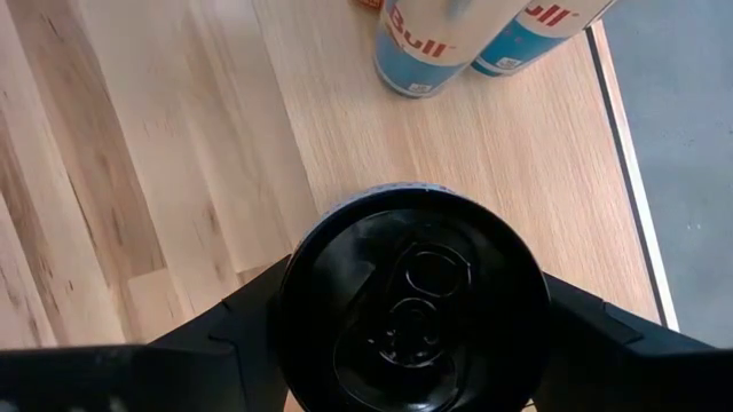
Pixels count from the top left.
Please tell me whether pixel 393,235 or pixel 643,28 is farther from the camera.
pixel 643,28
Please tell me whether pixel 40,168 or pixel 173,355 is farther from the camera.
pixel 40,168
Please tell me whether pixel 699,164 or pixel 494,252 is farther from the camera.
pixel 699,164
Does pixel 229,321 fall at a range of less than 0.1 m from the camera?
yes
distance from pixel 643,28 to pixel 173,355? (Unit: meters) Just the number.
1.521
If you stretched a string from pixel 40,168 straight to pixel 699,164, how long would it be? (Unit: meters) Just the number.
1.595
